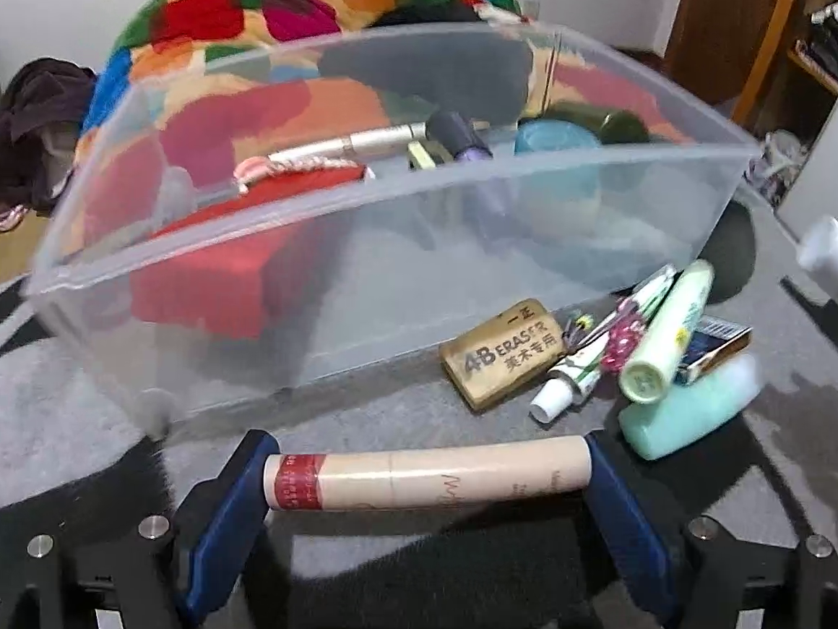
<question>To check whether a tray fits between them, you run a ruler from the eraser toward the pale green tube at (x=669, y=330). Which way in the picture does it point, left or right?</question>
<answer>right</answer>
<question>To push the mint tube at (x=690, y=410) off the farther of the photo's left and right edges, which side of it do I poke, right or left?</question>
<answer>right</answer>
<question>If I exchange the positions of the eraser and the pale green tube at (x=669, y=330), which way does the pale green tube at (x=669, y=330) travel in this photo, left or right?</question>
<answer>left</answer>
